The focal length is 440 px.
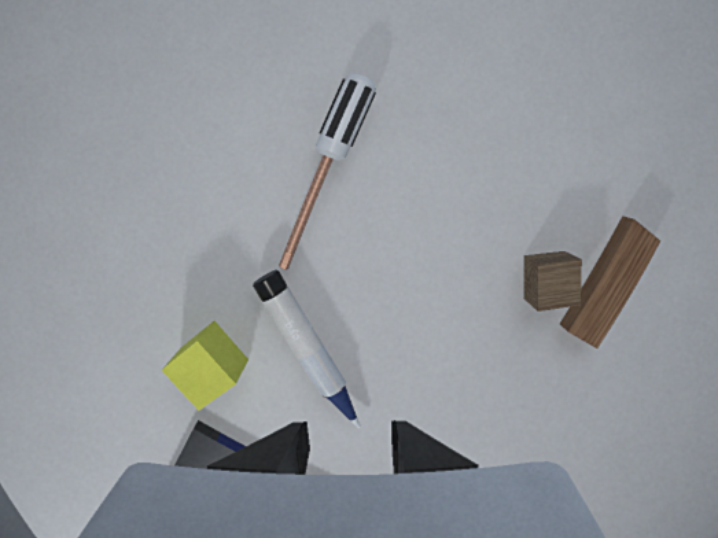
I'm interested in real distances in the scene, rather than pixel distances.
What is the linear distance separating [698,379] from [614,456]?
0.099 metres

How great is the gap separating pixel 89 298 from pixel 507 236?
282 millimetres

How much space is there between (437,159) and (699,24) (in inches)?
9.29

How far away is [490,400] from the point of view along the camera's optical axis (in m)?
0.288

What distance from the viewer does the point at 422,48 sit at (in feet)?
0.761

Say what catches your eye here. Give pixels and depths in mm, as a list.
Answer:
- block [206, 365]: 244 mm
- marker [304, 342]: 257 mm
- screwdriver [334, 144]: 228 mm

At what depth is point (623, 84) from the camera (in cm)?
23.4

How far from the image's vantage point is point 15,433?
0.302m

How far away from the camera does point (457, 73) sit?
23.6cm

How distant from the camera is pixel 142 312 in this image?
0.891ft

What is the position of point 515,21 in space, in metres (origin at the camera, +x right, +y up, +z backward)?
(0.094, 0.150, -0.226)

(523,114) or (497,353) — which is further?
(497,353)

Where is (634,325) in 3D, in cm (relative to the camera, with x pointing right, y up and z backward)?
(20.0, -4.2, -27.6)

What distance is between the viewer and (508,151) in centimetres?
24.7

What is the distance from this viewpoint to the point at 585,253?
262 mm

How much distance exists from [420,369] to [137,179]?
0.219 m
